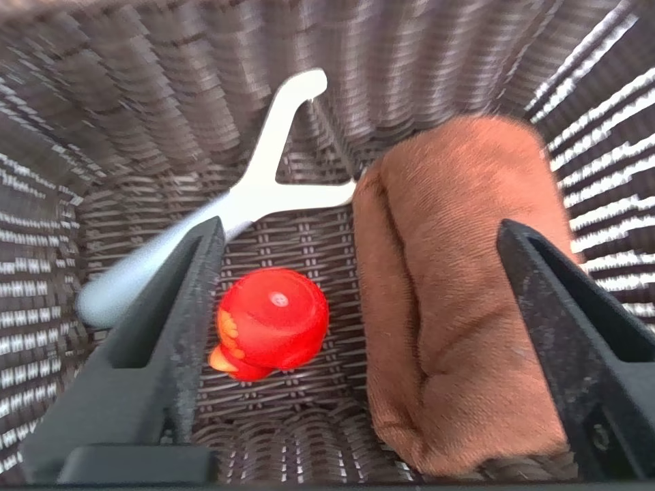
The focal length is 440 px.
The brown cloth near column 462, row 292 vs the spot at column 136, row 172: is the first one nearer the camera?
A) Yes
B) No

A)

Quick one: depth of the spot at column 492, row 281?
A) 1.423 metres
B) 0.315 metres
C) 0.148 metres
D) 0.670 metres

C)

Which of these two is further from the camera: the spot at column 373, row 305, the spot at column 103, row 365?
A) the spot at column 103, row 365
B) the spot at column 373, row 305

B)

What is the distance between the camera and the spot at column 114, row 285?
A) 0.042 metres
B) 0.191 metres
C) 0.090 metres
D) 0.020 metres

B)

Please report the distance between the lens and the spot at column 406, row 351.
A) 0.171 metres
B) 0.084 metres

A)

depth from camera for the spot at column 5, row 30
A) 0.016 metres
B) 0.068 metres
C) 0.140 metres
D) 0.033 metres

C)

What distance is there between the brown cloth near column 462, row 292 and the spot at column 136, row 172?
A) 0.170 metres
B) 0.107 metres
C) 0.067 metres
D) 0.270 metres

A)

